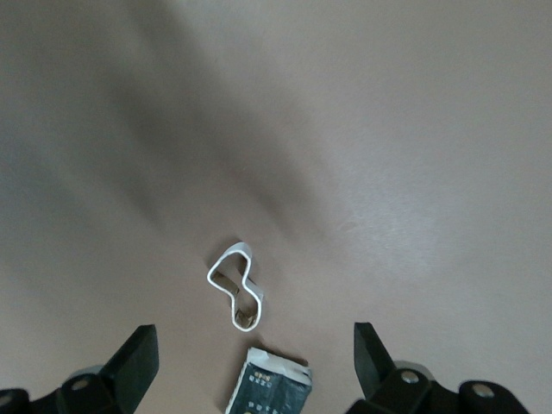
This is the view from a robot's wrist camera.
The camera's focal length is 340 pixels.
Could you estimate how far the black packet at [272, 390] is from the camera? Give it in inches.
approx. 9.8 inches

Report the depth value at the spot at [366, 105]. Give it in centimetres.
approx. 23.4 centimetres

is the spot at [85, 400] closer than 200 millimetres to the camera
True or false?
true

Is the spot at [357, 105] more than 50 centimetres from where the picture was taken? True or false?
false

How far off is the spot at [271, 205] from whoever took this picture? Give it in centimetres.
approx. 25.2 centimetres

